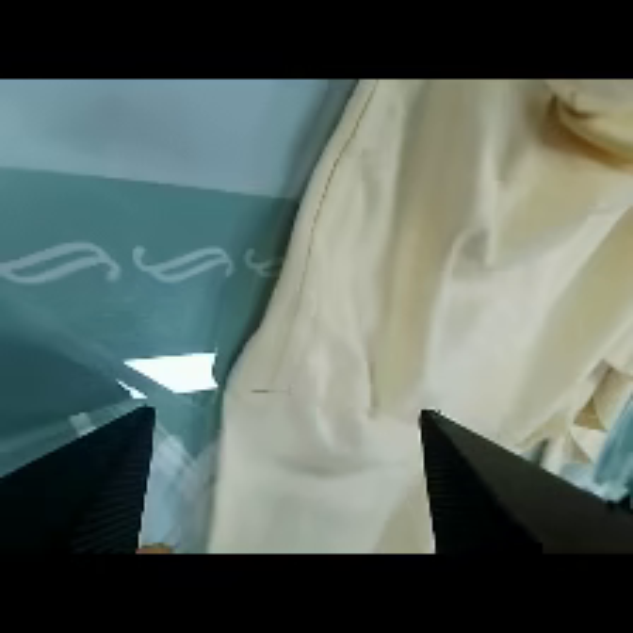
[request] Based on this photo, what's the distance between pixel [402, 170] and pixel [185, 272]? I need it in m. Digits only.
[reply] 0.086
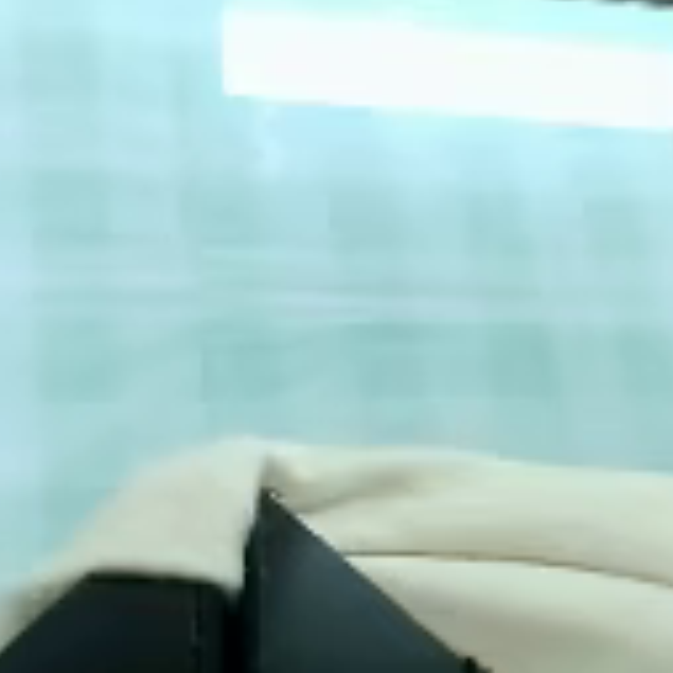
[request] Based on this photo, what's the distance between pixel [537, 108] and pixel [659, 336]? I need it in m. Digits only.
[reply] 0.146
